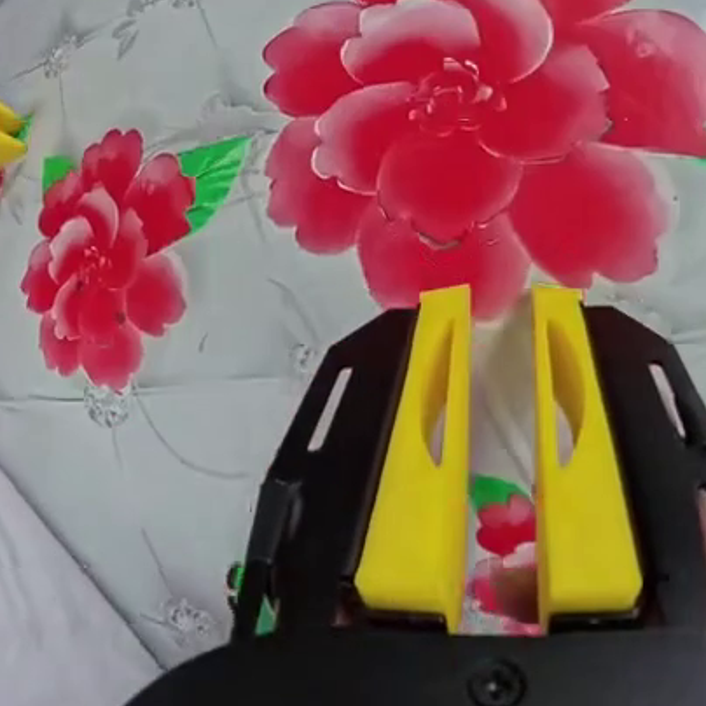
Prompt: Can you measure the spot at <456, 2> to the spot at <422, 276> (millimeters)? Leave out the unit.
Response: 111

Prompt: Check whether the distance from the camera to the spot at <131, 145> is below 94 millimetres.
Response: No.

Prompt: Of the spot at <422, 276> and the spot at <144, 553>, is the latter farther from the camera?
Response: Yes.

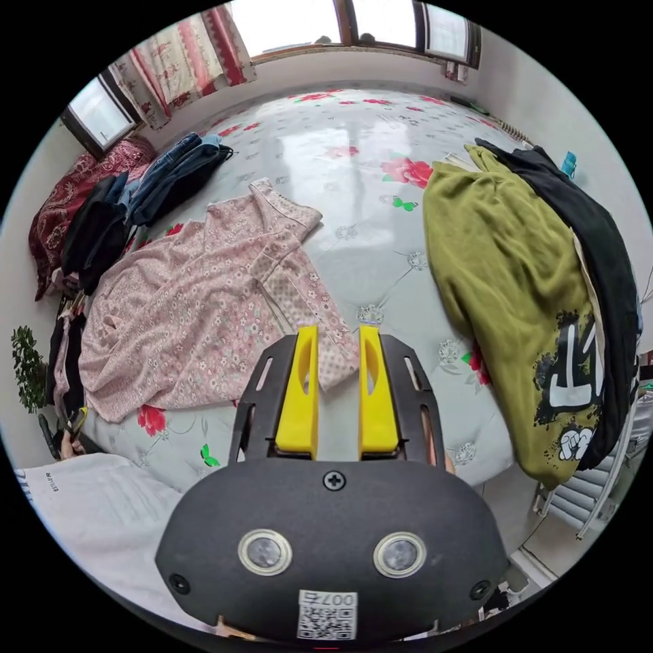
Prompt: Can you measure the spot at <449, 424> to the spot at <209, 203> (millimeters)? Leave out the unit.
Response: 566

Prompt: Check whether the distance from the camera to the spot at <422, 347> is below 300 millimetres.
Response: Yes.

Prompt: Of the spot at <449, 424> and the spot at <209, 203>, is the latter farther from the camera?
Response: Yes.

